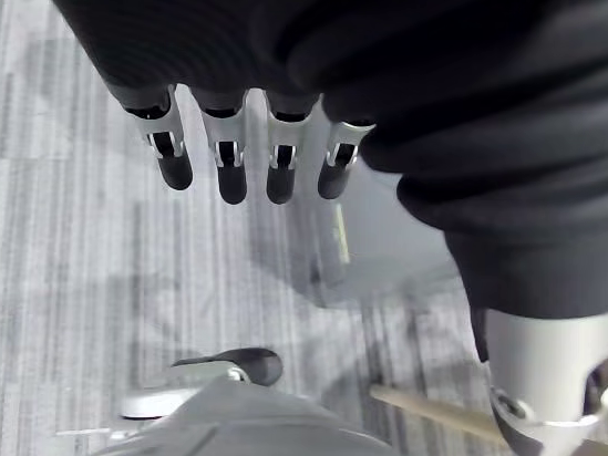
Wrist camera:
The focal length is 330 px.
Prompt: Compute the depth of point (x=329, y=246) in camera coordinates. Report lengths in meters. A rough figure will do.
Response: 0.61 m.

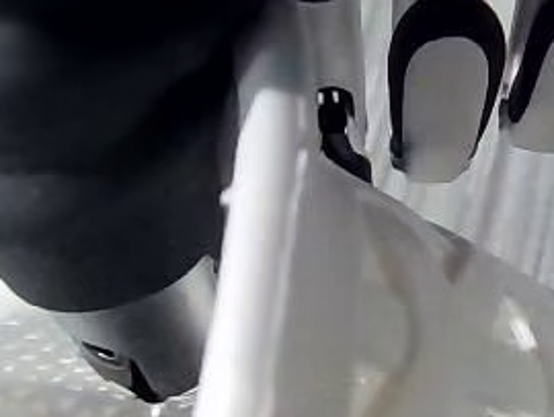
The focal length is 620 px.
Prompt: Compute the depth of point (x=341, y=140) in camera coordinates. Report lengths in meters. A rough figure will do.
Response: 0.11 m.

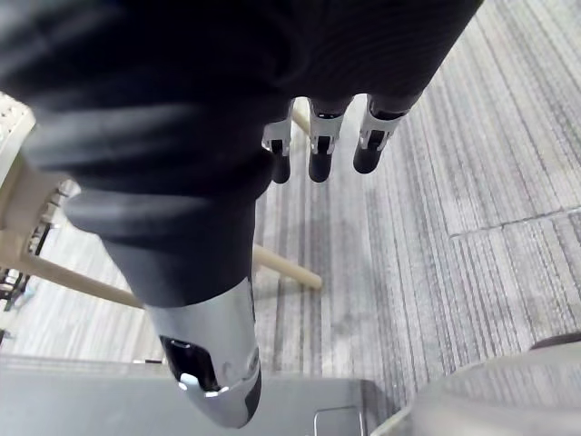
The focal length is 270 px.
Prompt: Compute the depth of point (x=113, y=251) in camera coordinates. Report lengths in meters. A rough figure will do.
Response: 0.05 m.

